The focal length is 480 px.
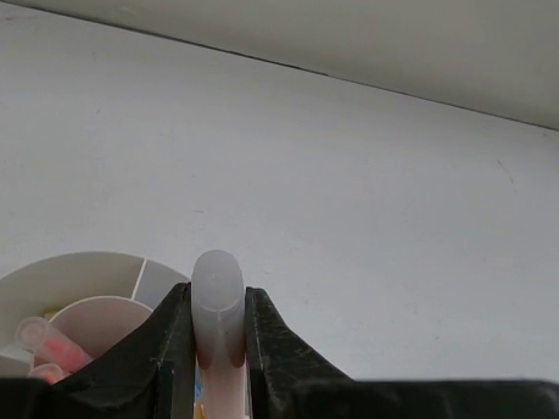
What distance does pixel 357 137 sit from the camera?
59.6 cm

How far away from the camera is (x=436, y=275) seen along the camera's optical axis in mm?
481

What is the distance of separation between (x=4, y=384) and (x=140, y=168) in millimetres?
414

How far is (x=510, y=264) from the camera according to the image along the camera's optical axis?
1.769ft

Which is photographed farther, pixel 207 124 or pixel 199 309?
pixel 207 124

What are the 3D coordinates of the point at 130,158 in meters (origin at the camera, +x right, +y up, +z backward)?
(-0.137, 0.046, -0.433)

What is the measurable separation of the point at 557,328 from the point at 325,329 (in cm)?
26.9

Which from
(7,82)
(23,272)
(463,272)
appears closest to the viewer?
(23,272)

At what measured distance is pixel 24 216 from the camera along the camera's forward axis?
35.2 centimetres

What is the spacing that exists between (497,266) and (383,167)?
16.5cm

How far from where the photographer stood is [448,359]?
0.414 m

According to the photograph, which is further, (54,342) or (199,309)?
(54,342)

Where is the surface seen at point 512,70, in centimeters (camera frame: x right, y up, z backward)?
(34.5, 20.6, -75.1)

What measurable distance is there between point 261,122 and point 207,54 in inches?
5.02

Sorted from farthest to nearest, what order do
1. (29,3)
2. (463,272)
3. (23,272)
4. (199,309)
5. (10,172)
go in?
1. (29,3)
2. (463,272)
3. (10,172)
4. (23,272)
5. (199,309)

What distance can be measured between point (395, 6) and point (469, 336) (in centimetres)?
42.6

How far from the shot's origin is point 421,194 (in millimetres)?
566

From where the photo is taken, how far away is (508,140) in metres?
0.743

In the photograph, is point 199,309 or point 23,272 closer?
point 199,309

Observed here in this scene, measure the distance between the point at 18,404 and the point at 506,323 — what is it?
51.2cm

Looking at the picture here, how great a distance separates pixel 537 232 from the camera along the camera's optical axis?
1.980 feet

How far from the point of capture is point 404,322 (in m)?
0.425

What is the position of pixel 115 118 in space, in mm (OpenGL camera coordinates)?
(-160, 88, -460)
